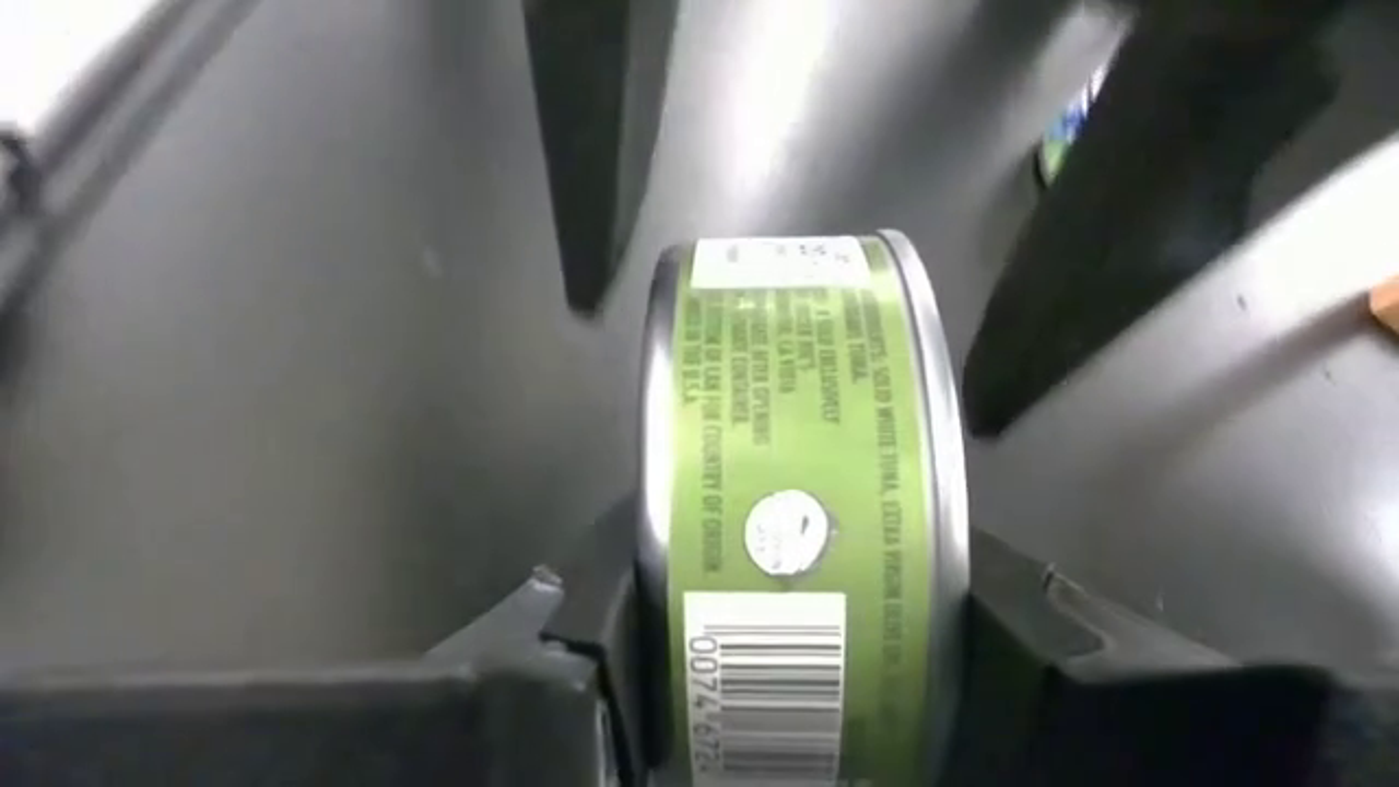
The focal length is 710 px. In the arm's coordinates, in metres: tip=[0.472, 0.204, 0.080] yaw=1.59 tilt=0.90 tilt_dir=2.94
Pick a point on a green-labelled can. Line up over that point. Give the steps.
Green-labelled can: at (798, 545)
Going straight down, the gripper lands at: (763, 512)
Gap right in the image ≈ -0.009 m (measured in the arm's xy plane; from this camera angle, the point appears right of the landing spot)
Gap up in the image ≈ -0.017 m
Image right, in the arm's axes = (cos(yaw), sin(yaw)) = (cos(1.59), sin(1.59)) = (-0.019, 1.000)
Image up, in the arm's axes = (-sin(yaw), cos(yaw)) = (-1.000, -0.019)
Move = gap right * image right + gap up * image up = -0.009 * (-0.019, 1.000) + (-0.017) * (-1.000, -0.019) = (0.017, -0.009) m
Goal = tip + move = (0.472, 0.204) + (0.017, -0.009) = (0.489, 0.195) m
Distance to move = sqrt(0.017^2 + (-0.009)^2) = 0.019 m
Already lined up (within 0.02 m)? 0.019 < 0.02, so yes
